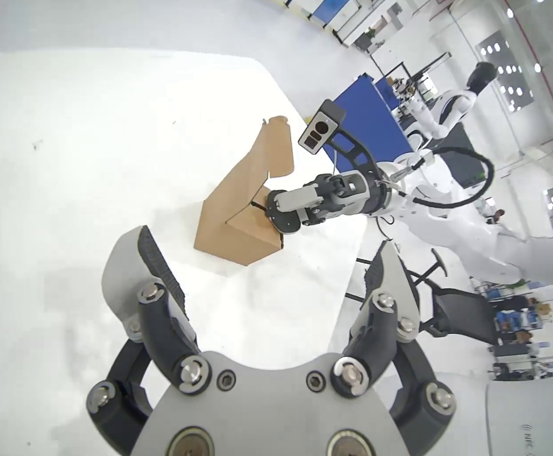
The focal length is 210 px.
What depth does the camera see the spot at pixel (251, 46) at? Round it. It's 2.31 m away.
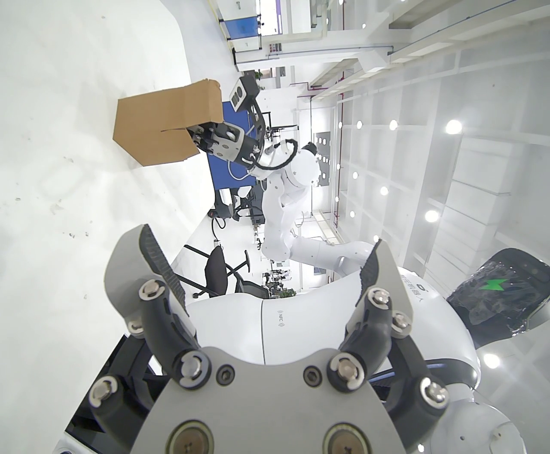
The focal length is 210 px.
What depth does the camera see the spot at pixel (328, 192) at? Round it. It's 6.72 m away.
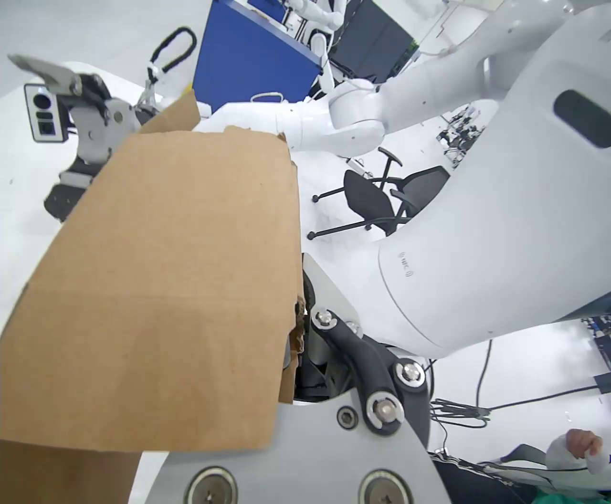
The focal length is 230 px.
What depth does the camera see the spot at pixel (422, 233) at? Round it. It's 0.31 m away.
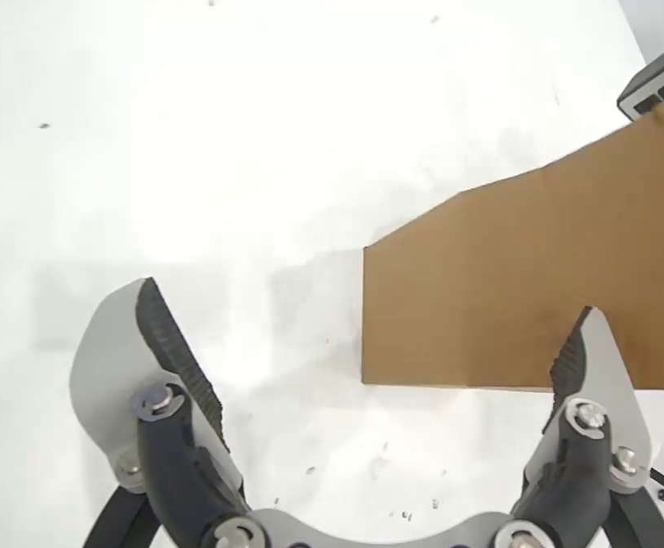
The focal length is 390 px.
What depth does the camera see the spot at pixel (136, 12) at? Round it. It's 0.20 m away.
